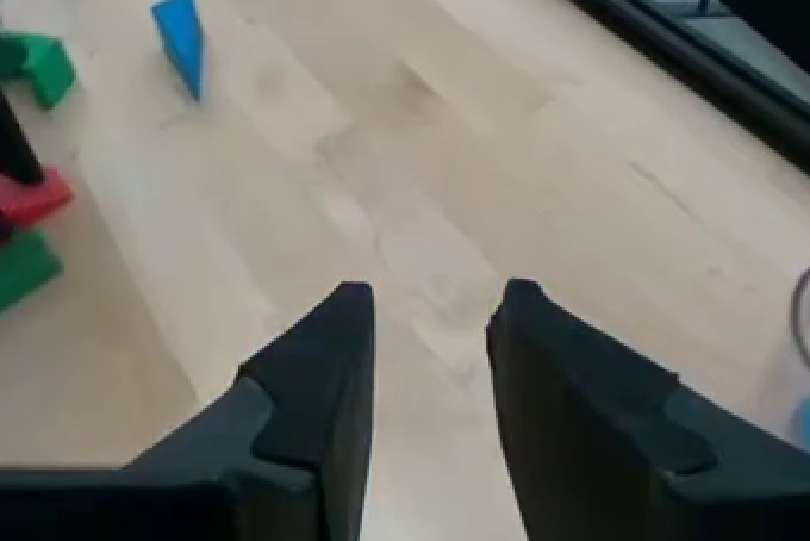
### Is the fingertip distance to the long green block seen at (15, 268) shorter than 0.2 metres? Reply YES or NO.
NO

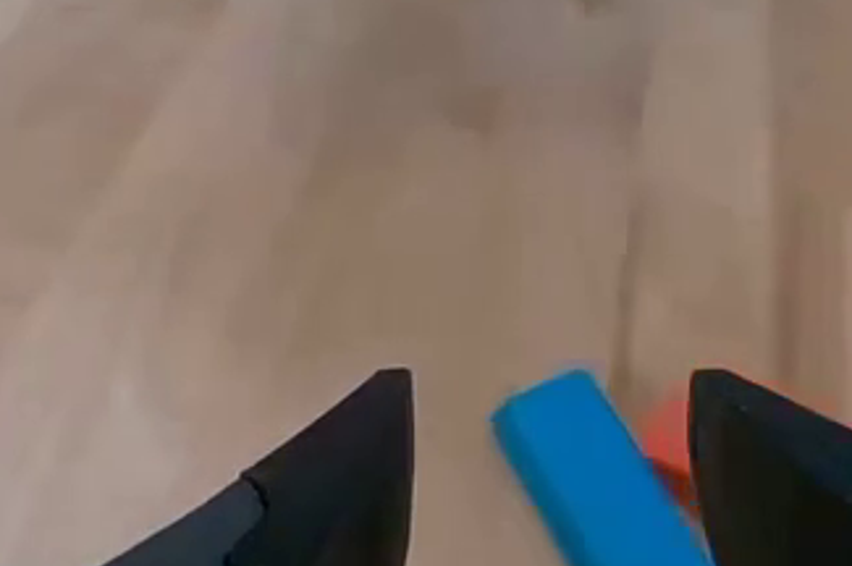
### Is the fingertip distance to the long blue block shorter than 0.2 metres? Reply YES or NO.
YES

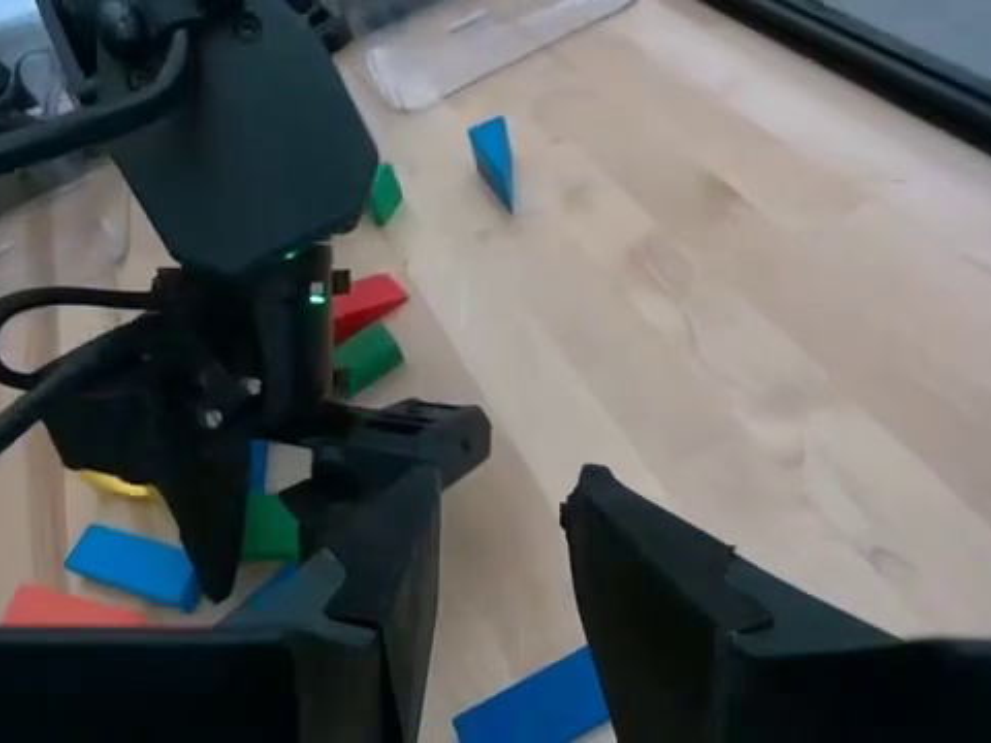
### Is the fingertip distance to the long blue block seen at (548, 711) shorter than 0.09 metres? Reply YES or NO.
NO

